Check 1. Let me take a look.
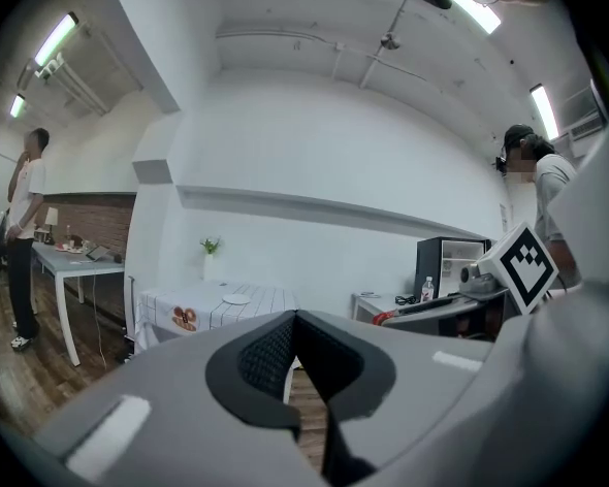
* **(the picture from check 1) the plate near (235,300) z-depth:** 73 centimetres
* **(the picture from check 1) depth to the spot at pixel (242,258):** 114 centimetres
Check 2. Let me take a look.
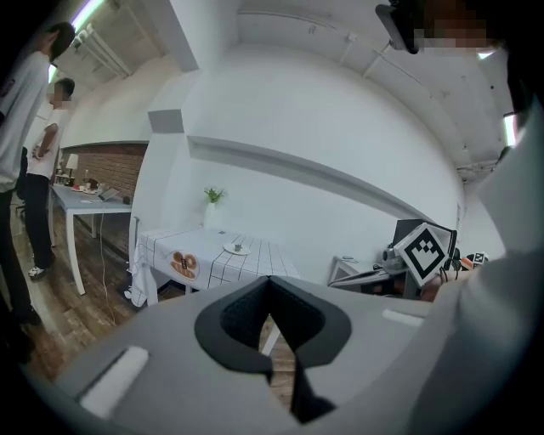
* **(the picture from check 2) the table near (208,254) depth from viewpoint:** 49 centimetres
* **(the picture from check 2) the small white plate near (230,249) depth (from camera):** 62 centimetres
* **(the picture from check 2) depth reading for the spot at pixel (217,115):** 85 centimetres
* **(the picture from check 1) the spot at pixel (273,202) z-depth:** 119 centimetres
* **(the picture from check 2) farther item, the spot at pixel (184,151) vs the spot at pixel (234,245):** the spot at pixel (184,151)
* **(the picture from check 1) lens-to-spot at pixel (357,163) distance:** 118 centimetres
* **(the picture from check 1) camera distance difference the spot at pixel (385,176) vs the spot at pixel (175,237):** 21 centimetres
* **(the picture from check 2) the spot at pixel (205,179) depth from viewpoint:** 101 centimetres
